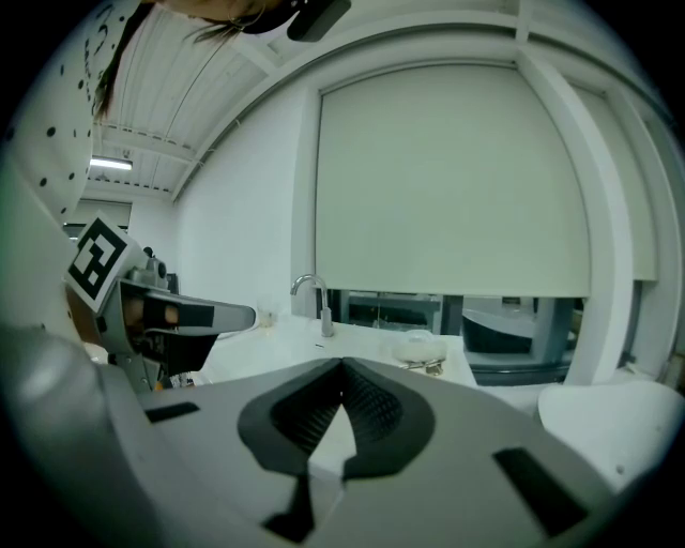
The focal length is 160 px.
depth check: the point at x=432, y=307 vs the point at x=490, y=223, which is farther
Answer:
The point at x=432, y=307.
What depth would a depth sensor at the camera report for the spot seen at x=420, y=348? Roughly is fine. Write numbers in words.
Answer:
Forty-one centimetres.
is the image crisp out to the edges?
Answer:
No, it's soft overall and the fisheye view goes dark in the corners.
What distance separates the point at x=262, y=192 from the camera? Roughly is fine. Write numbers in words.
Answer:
Eighty-nine centimetres.
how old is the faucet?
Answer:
Can't tell from a photo.
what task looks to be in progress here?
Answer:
Not clear; someone seems to be using hand-held grippers near a counter.
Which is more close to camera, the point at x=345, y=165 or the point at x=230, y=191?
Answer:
The point at x=345, y=165.
